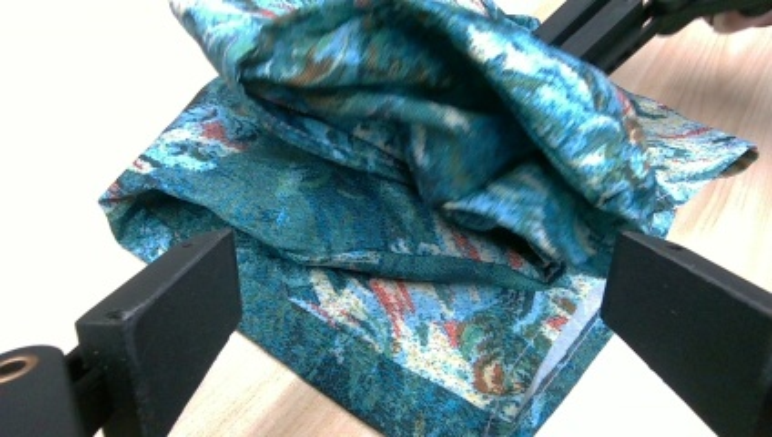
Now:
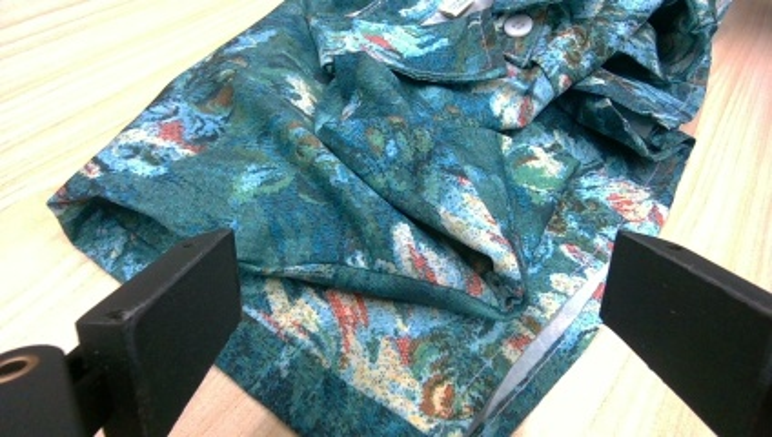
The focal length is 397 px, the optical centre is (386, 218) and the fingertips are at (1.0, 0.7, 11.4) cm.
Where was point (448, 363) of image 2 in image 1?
[494, 344]
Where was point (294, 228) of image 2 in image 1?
[338, 219]
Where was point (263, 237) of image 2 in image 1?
[309, 227]
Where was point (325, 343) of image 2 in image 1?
[375, 329]
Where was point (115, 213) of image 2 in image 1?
[156, 213]
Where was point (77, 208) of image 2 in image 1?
[124, 206]
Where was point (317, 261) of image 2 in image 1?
[363, 248]
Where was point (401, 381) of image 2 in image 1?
[452, 362]
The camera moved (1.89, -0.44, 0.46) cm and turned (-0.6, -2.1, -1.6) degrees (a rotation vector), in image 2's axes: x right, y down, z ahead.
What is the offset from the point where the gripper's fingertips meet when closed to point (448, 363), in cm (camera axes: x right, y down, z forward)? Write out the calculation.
Match in image 1: (494, 344)
Lens distortion: small
With the camera's turn undone = (494, 344) rotated by (0.6, 2.1, 1.6) degrees = (506, 344)
Disparity in x = 506 - 448 = 58 px
Pixels from centre = 506 - 386 = 120 px
Depth = (focal length * move right - pixels from centre * move ahead) / disparity = (397 * 1.89 - 120 * 0.46) / 58 = (750.33 - 55.2) / 58 = 695.13 / 58 = 12.0 cm
Right of the camera = (x - centre x) * depth / focal length = (448 - 386) * 12.0 / 397 = 1.9 cm
Down from the camera = (y - centre y) * depth / focal length = (363 - 218) * 12.0 / 397 = 4.4 cm
From the fingertips = (right, down, depth) - fingertips = (1.9, 4.4, 12.0) - (1.0, 0.7, 11.4) = (0.9, 3.7, 0.6) cm
Between the fingers? no
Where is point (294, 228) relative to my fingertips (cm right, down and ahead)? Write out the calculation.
Match in image 1: (338, 219)
Lens distortion: small
With the camera's turn undone = (338, 219) rotated by (0.6, 2.1, 1.6) degrees = (353, 214)
Disparity in x = 353 - 294 = 59 px
Pixels from centre = 353 - 386 = -33 px
Depth = (focal length * move right - pixels from centre * move ahead) / disparity = (397 * 1.89 - (-33) * 0.46) / 59 = (750.33 - (-15.18)) / 59 = 765.51 / 59 = 13.0 cm
Right of the camera = (x - centre x) * depth / focal length = (294 - 386) * 13.0 / 397 = -3.0 cm
Down from the camera = (y - centre y) * depth / focal length = (228 - 218) * 13.0 / 397 = 0.3 cm
From the fingertips = (right, down, depth) - fingertips = (-3.0, 0.3, 13.0) - (1.0, 0.7, 11.4) = (-4.0, -0.4, 1.6) cm
Between the fingers? no
